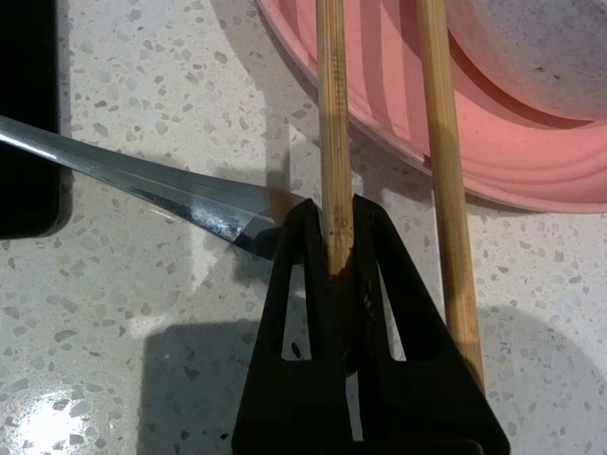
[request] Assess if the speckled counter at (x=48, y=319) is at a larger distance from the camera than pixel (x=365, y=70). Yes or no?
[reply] No
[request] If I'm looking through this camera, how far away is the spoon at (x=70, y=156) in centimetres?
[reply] 12.8 cm
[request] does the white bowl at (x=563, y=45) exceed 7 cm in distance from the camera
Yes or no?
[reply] Yes
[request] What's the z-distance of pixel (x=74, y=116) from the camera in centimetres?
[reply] 13.9 cm
